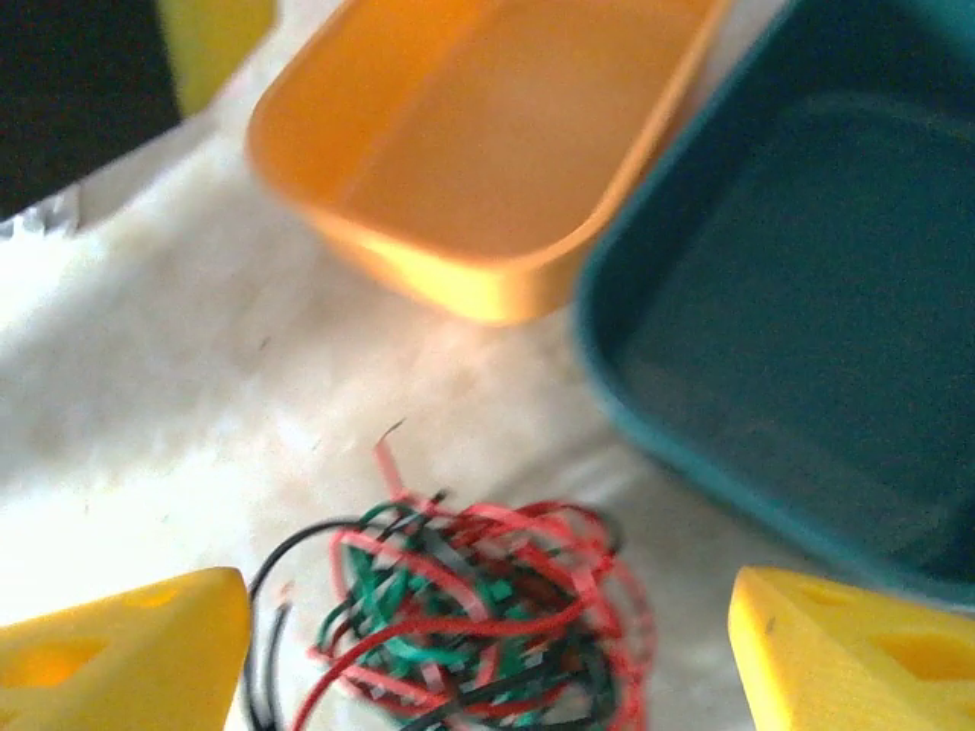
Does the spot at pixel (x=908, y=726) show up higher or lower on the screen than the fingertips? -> lower
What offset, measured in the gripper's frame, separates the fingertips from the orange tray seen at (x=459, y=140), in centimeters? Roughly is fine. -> 1 cm to the left, 4 cm up, 27 cm forward
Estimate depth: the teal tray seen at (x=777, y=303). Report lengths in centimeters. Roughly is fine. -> approx. 26 cm
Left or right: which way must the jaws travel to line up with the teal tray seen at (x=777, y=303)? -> right
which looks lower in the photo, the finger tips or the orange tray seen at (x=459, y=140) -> the finger tips
